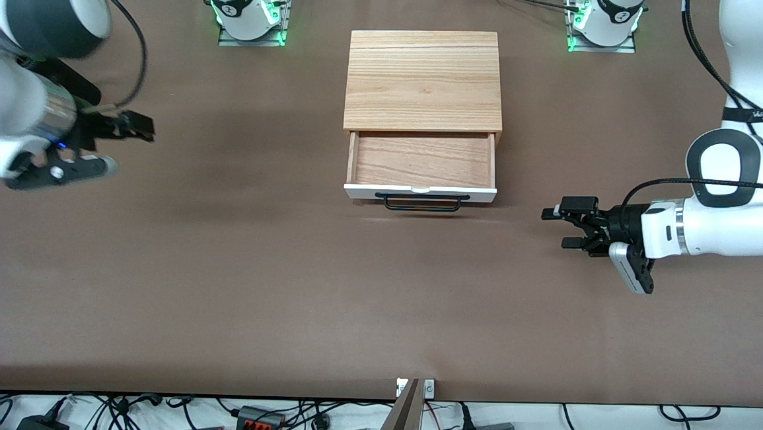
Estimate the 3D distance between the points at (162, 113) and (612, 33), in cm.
127.6
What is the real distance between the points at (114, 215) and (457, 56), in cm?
94.9
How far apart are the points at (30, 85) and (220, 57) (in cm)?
82.0
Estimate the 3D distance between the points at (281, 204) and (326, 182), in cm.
12.7
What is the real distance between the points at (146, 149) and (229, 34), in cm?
40.7
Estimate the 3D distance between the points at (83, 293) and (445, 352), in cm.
87.6
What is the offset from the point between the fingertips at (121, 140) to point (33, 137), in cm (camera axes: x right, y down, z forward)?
3.9, 2.2, -20.9
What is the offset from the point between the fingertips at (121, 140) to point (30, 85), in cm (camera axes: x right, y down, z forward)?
6.3, -3.5, -23.9
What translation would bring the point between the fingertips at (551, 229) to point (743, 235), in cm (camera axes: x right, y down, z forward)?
18.4, -1.2, -23.0
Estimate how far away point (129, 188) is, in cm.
112.3
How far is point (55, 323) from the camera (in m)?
1.014
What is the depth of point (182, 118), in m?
1.190
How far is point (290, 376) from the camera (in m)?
0.975
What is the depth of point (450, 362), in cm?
98.4
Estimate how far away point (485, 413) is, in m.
0.958
